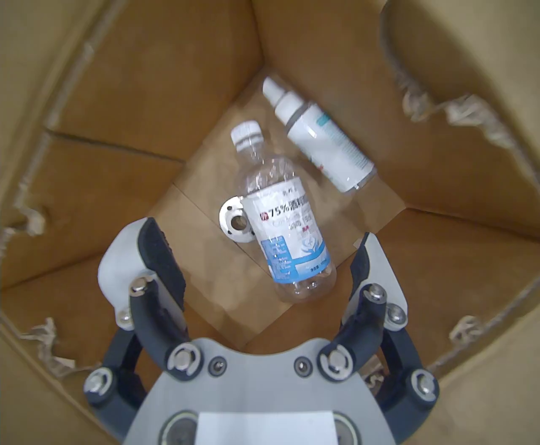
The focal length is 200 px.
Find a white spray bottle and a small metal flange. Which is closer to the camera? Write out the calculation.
White spray bottle: pixel (324, 143), depth ~ 18.5 cm
Small metal flange: pixel (233, 219), depth ~ 24.5 cm
Compare the depths: 18.5 < 24.5
Closer: white spray bottle
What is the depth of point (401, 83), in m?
0.10
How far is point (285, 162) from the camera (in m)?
0.20
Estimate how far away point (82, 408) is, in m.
0.13
